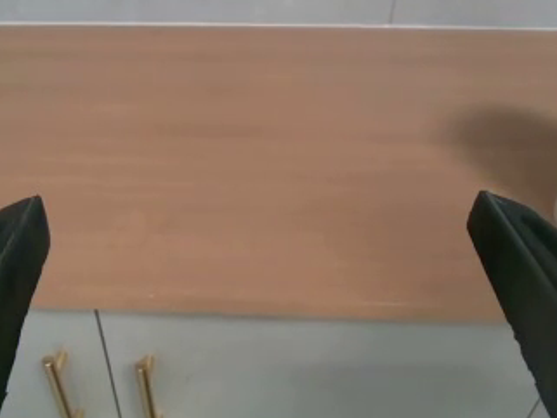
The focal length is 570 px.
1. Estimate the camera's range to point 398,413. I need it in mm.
540 mm.
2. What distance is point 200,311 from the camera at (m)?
0.414 m.
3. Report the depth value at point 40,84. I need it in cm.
68.3 cm.
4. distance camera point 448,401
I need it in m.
0.525 m.
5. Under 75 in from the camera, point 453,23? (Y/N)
Y.
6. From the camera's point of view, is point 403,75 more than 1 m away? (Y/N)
N.
